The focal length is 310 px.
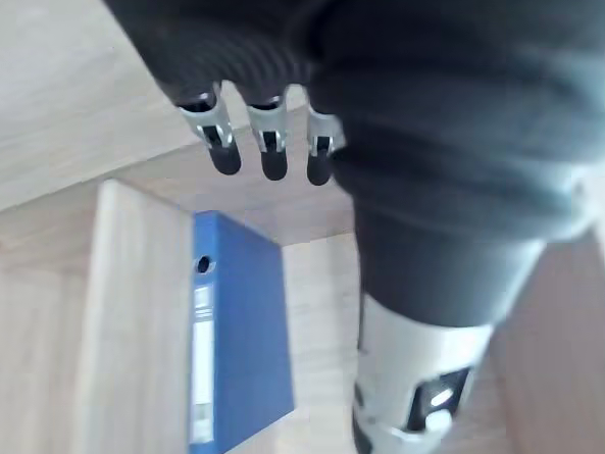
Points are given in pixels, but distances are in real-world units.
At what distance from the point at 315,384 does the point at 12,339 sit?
494mm

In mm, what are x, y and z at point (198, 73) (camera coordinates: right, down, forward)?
(-24, -35, 74)

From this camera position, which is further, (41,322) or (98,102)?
(41,322)

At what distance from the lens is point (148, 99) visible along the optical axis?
0.23 m

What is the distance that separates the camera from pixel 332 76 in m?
0.05

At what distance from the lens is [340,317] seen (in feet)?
1.73

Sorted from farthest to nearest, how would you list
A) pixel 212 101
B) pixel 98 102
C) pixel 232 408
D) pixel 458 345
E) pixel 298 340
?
pixel 298 340
pixel 232 408
pixel 98 102
pixel 212 101
pixel 458 345

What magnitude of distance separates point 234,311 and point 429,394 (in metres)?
0.35

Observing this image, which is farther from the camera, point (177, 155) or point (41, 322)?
point (41, 322)

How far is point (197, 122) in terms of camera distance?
134 millimetres

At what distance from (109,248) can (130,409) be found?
5.87 inches

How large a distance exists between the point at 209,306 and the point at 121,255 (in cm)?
11.7

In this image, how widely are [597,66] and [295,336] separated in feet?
1.81

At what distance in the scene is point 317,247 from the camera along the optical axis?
0.57m

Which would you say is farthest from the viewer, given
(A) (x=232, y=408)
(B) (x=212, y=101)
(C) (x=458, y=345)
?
(A) (x=232, y=408)

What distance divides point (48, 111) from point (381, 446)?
300 mm

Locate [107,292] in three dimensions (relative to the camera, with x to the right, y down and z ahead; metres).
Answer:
(-0.178, 0.060, 0.291)

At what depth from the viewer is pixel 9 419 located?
48.2cm

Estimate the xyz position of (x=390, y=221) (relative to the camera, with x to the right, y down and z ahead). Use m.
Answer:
(0.018, -0.001, 0.062)

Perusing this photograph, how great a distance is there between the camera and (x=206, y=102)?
0.11m

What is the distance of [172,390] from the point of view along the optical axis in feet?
1.09

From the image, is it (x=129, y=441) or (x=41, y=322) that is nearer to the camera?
(x=129, y=441)

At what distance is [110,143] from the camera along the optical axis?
0.881 ft
